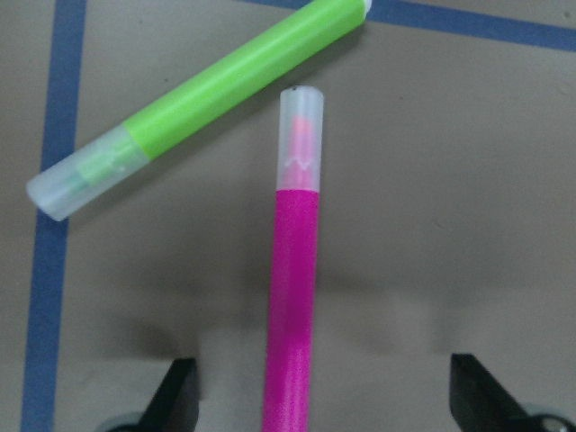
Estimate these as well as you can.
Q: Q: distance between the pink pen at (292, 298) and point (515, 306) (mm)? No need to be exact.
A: ~92 millimeters
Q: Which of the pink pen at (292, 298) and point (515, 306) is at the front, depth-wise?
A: The pink pen at (292, 298)
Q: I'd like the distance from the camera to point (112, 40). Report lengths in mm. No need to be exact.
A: ~145 millimeters
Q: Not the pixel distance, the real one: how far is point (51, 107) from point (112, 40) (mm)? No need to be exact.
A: ~31 millimeters
